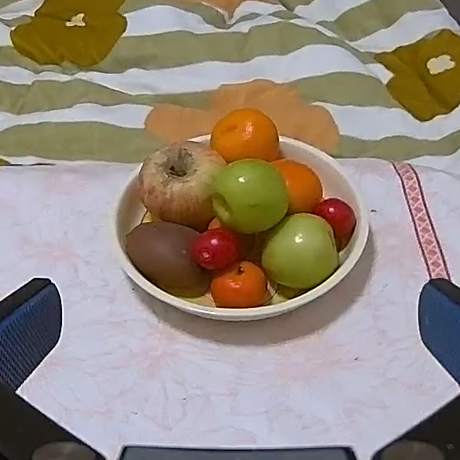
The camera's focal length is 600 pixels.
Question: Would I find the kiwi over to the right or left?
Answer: left

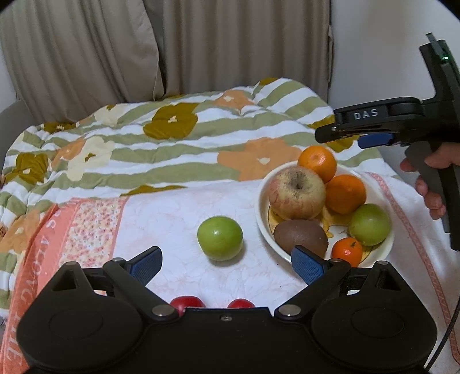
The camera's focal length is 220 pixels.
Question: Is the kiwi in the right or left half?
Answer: right

